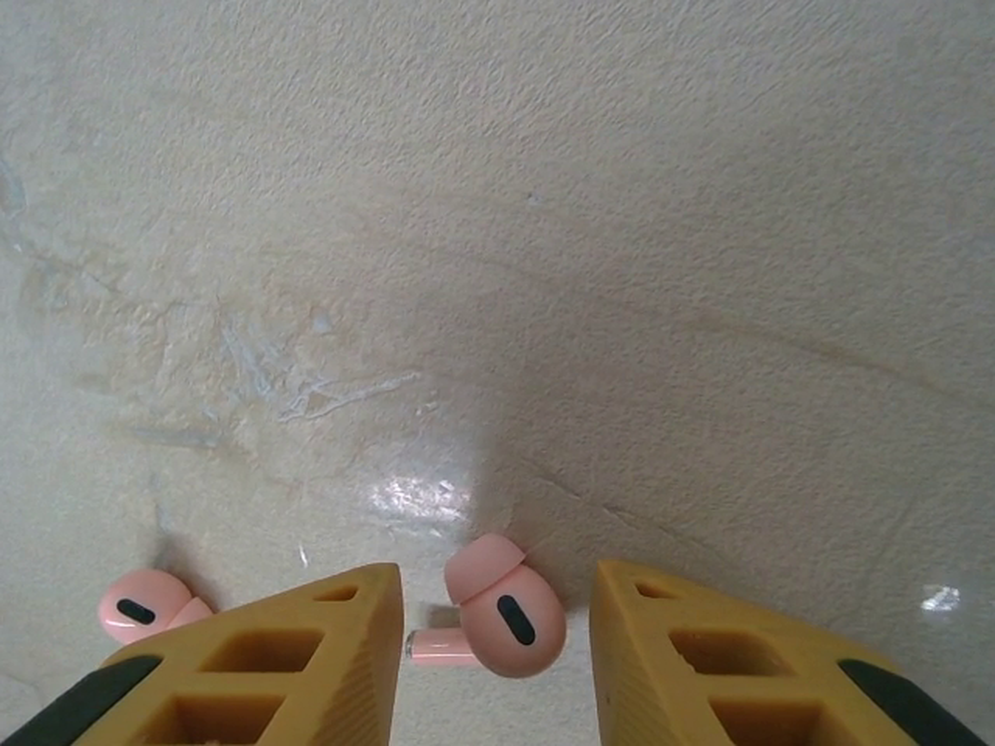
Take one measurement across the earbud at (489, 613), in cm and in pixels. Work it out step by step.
Actual size ≈ 1.9 cm
Opposite edges: (447, 592), (560, 649)
Size in pixels = √((560 − 447)² + (649 − 592)²) = 127 px
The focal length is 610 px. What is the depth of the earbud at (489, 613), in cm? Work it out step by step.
Distance = focal length × actual size ÷ size in pixels = 610 × 1.9 ÷ 127 = 9.1 cm
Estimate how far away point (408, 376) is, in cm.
10.2
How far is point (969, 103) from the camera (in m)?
0.07
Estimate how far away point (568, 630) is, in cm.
10.1
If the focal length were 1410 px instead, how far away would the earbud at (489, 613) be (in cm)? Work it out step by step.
Distance = focal length × actual size ÷ size in pixels = 1410 × 1.9 ÷ 127 = 21.1 cm
